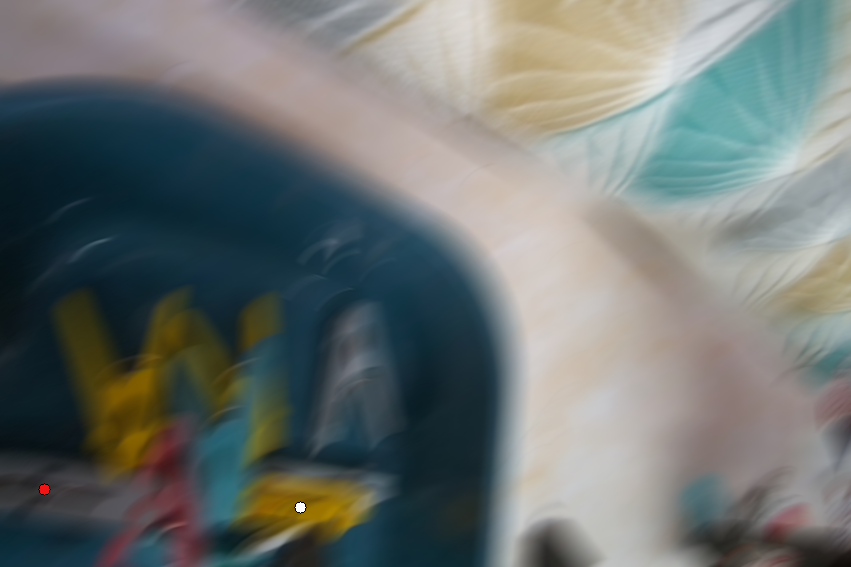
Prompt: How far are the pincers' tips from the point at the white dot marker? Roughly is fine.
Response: 0.07 m.

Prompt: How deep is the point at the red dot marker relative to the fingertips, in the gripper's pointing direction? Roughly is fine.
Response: 0.02 m.

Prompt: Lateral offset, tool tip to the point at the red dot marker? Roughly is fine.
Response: Left 0.10 m.

